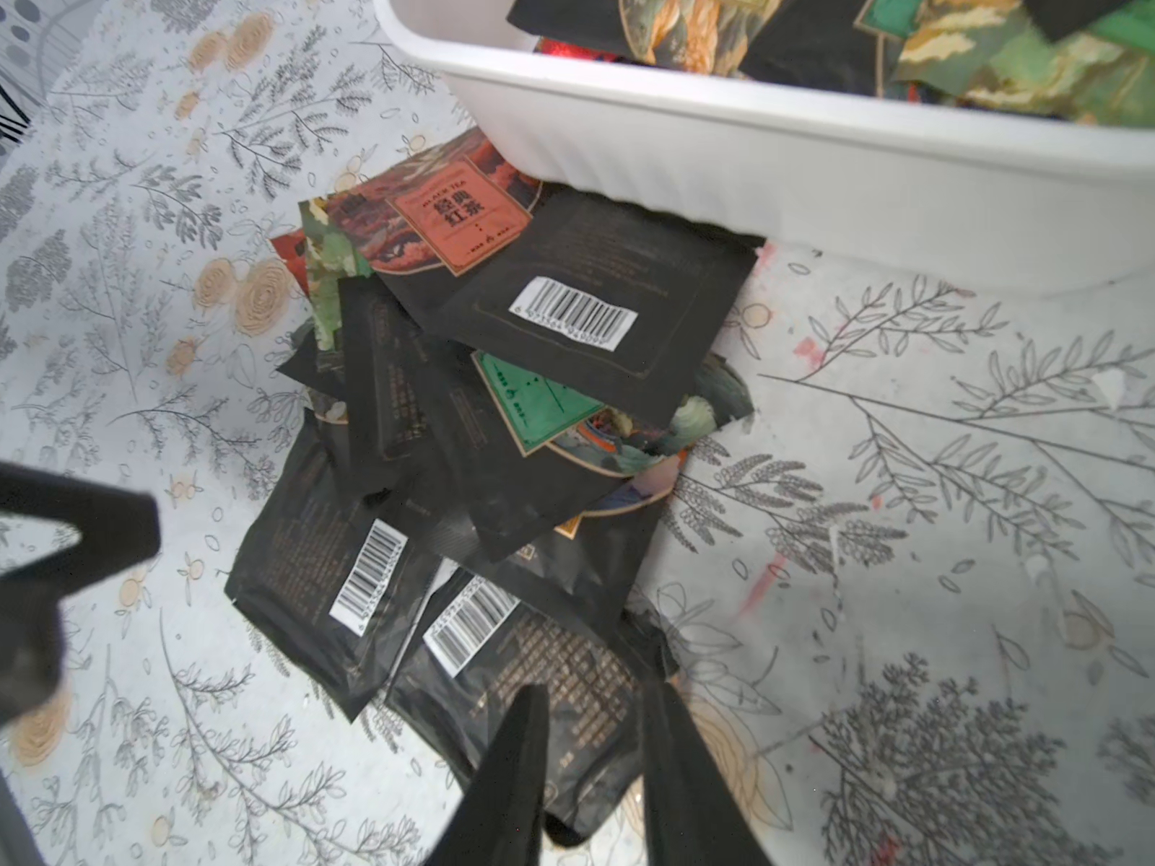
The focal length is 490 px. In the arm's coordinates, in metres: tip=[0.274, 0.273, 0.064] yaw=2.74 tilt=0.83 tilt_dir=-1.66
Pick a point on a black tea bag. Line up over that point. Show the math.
Black tea bag: pixel (603, 299)
Going straight down, the gripper lands at: (651, 675)
Gap right in the picture ≈ -0.007 m
Gap up in the picture ≈ 0.100 m
Picture right, in the arm's axes = (cos(yaw), sin(yaw)) = (cos(2.74), sin(2.74)) = (-0.920, 0.391)
Picture up, in the arm's axes = (-sin(yaw), cos(yaw)) = (-0.391, -0.920)
Move = gap right × picture right + gap up × picture up = -0.007 × (-0.920, 0.391) + 0.100 × (-0.391, -0.920) = (-0.033, -0.095) m
Goal = tip + move = (0.274, 0.273) + (-0.033, -0.095) = (0.241, 0.178) m
Length of the move = √((-0.033)² + (-0.095)²) = 0.101 m
Lined up before the move (within 0.02 m)? 0.101 ≥ 0.02, so no
